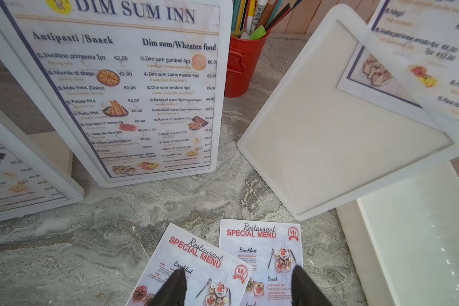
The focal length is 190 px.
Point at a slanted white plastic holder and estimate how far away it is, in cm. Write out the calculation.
Position in the image: (328, 147)
Opposite edges: (277, 196), (408, 71)
Size in the image = sqrt((408 - 277)**2 + (196 - 71)**2) = 181 px
True size ~ 21.2 cm
Distance = focal length * true size / size in the image = 190 * 21.2 / 181 = 22.3 cm
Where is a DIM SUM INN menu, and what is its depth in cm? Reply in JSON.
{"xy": [125, 58], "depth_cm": 14.9}
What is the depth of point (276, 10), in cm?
25.6
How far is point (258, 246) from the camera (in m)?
0.29
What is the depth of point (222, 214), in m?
0.29
